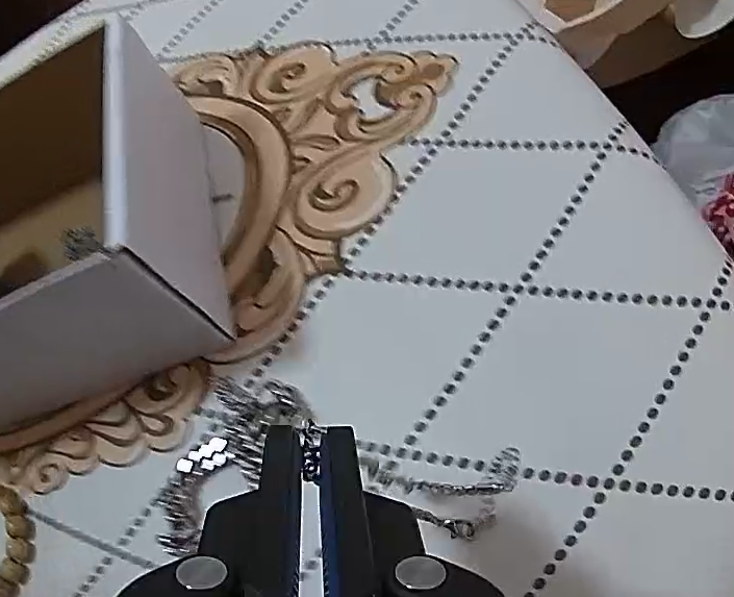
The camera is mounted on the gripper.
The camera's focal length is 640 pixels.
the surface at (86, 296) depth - 7.0 in
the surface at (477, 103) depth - 9.6 in
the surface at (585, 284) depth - 7.9 in
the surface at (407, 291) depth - 8.6 in
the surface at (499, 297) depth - 8.2 in
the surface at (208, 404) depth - 8.7 in
